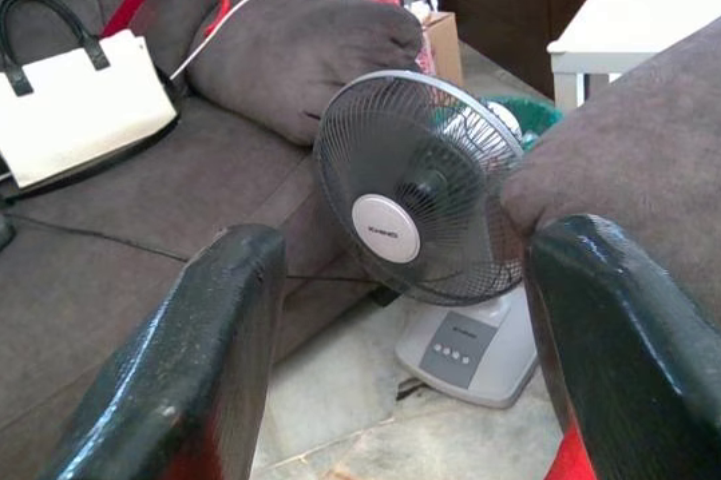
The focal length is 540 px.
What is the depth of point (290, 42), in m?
0.85
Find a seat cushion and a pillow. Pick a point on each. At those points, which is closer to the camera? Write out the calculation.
Seat cushion: pixel (682, 153), depth ≈ 40.8 cm
Pillow: pixel (284, 54), depth ≈ 85.0 cm
Compare the depths: 40.8 < 85.0
Closer: seat cushion
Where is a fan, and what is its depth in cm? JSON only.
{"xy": [415, 159], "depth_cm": 64.1}
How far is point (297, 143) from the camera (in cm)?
83.5
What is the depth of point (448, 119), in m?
0.61
